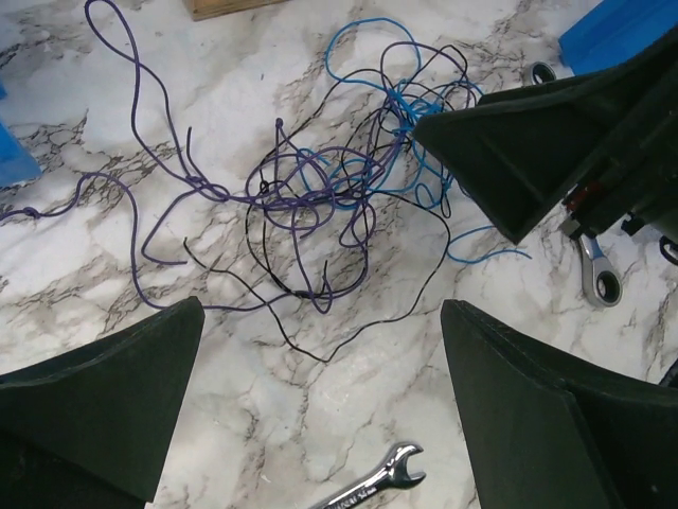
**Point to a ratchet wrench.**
(596,270)

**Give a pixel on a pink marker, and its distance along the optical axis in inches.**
Not in the image

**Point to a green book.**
Can't see any green book

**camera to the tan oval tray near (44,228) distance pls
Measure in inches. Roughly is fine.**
Not in view

